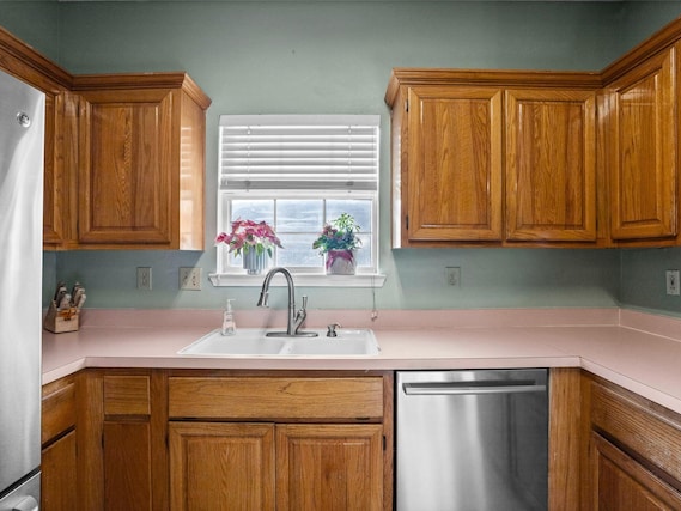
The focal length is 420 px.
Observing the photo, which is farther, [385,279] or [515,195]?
[385,279]

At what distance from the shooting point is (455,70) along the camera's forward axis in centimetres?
184

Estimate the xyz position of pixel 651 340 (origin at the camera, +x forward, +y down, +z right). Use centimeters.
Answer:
(183, 37, 136)

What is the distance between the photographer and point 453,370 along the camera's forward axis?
154cm

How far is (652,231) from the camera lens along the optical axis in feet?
5.28

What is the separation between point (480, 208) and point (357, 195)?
65 cm

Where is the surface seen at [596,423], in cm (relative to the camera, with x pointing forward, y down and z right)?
(147, 59, 90)

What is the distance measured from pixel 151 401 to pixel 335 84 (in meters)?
1.72

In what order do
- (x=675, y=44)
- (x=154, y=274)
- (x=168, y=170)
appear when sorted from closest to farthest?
(x=675, y=44)
(x=168, y=170)
(x=154, y=274)

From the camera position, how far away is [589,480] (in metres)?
1.50

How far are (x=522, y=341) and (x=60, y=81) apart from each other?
2302 millimetres

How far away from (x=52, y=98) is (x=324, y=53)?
4.22ft

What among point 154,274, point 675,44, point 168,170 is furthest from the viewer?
point 154,274

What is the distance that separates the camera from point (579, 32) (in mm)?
2233

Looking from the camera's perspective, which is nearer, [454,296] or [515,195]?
[515,195]

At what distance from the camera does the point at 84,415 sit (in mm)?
1563

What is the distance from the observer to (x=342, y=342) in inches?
78.5

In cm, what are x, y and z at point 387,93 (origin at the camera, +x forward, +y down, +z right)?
(213, -82, 24)

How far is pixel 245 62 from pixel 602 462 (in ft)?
7.73

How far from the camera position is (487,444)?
1.52 meters

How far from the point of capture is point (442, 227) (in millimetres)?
1862

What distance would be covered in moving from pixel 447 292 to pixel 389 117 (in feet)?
3.15
